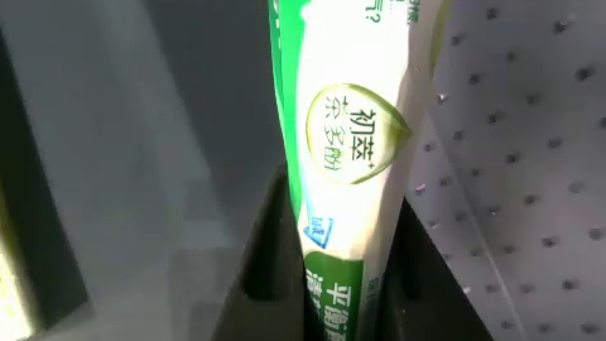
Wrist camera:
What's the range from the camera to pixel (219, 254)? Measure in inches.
Along the camera's viewing axis, pixel (219, 254) is 9.6 in out.
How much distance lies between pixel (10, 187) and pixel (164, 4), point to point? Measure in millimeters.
The direct distance between pixel (10, 187) and pixel (164, 4) works out to 155 mm.
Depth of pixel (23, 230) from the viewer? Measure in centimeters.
Along the camera's viewing axis, pixel (23, 230) is 20.5 cm out.
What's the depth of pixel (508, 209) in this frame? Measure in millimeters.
The z-distance from the camera to pixel (508, 209) is 241 mm.
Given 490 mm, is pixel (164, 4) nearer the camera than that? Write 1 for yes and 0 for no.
1
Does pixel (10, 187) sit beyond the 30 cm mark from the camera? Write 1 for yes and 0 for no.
0
